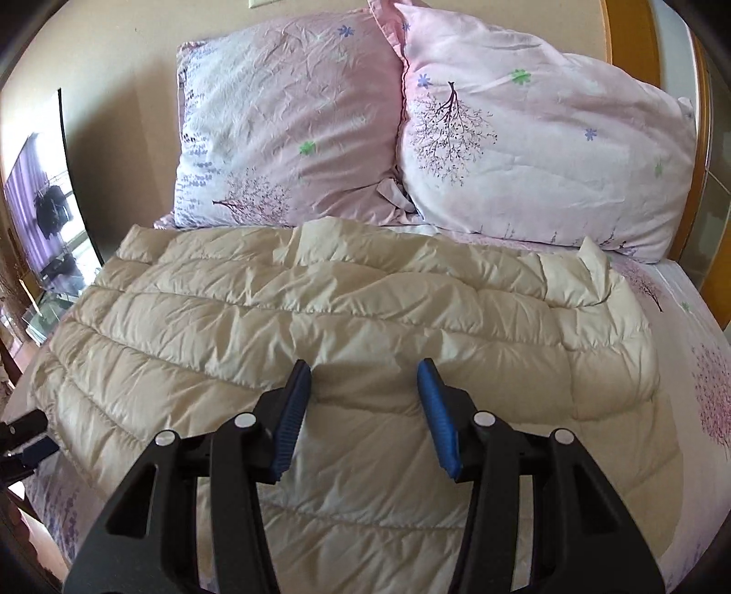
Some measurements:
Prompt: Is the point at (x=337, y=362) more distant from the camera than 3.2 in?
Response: yep

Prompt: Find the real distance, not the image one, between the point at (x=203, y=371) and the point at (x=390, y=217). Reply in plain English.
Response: The Euclidean distance from the point at (x=203, y=371) to the point at (x=390, y=217) measures 13.0 in.

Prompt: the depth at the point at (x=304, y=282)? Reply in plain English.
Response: From where the picture was taken, the point at (x=304, y=282) is about 6.2 in away.

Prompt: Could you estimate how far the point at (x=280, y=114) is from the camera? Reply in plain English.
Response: In camera coordinates, the point at (x=280, y=114) has a depth of 12.7 in.

